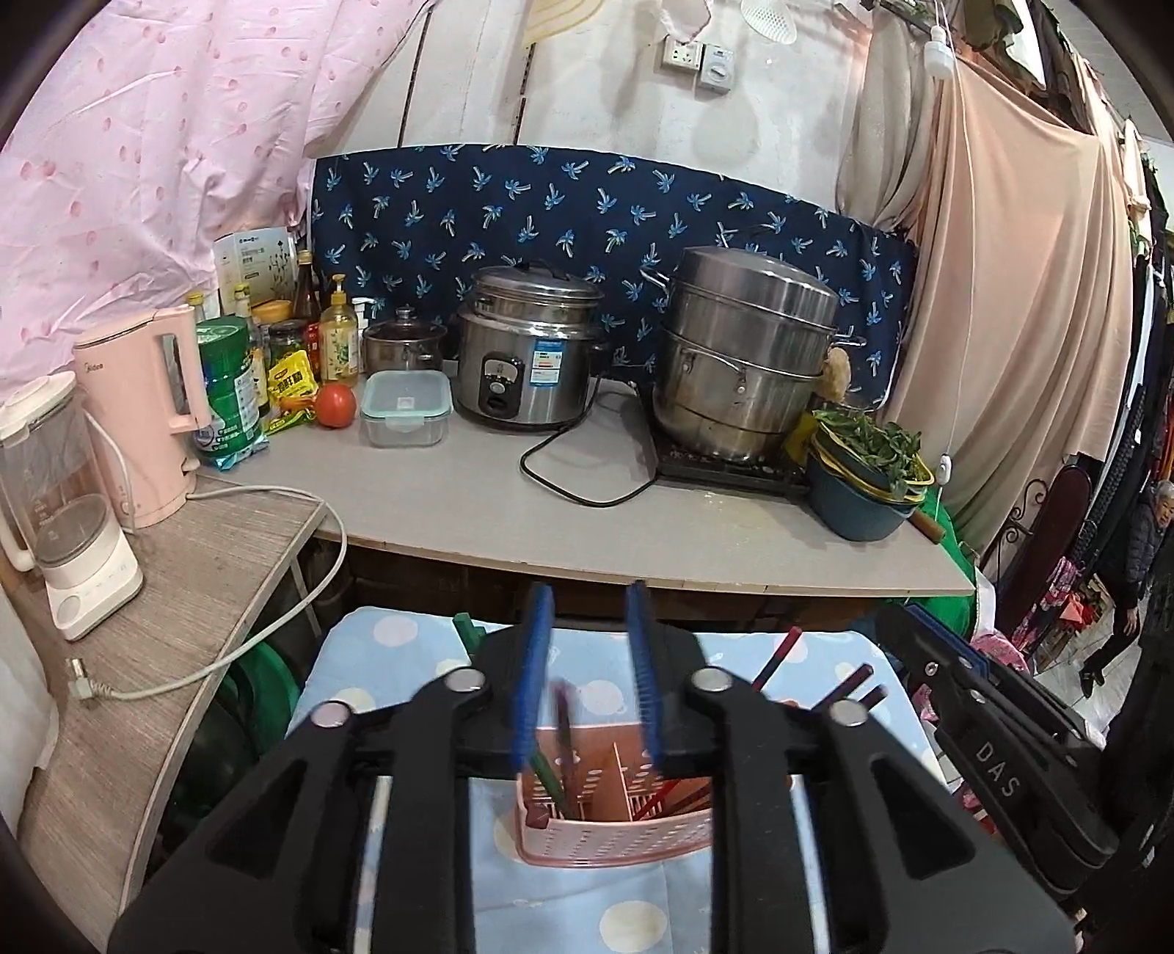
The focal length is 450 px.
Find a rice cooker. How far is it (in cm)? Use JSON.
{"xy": [525, 353], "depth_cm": 68.3}
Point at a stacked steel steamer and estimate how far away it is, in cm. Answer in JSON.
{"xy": [742, 353], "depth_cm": 61.0}
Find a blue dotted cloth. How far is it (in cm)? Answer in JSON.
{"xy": [397, 639], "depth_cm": 42.2}
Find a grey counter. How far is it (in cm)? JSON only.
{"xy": [478, 514], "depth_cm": 56.4}
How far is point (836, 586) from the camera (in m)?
0.551
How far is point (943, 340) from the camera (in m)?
0.775
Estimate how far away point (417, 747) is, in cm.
6.1
